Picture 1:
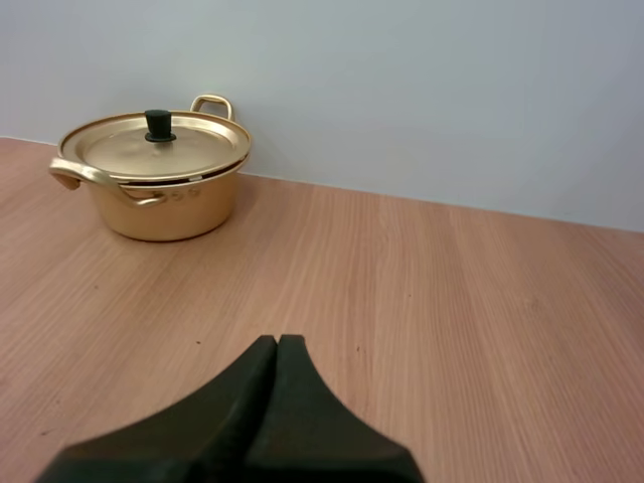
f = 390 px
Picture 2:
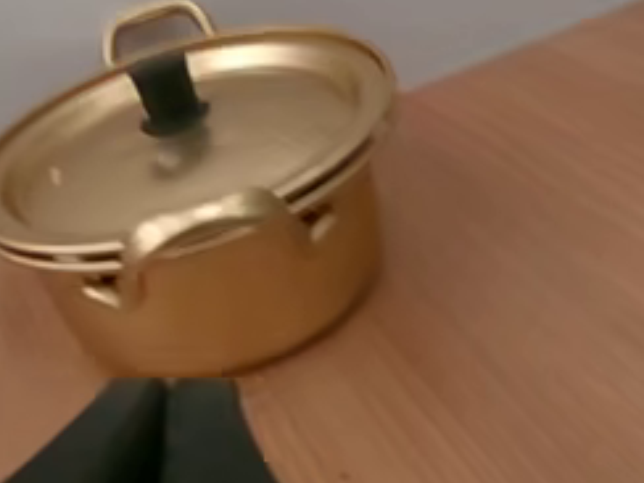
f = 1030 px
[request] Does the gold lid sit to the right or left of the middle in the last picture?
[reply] Left.
